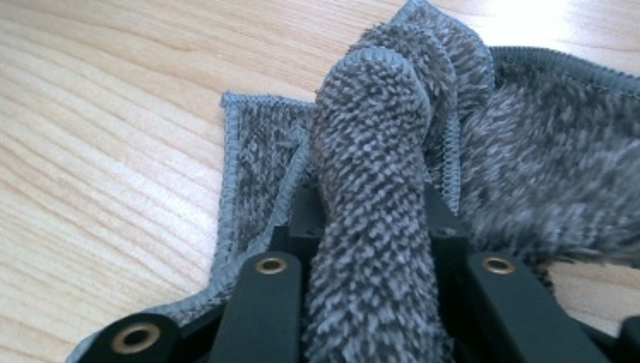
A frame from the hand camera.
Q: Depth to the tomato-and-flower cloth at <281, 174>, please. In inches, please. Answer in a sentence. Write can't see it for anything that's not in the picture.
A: can't see it
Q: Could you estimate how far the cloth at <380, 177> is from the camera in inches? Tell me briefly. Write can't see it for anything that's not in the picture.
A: Looks like 2.9 inches.
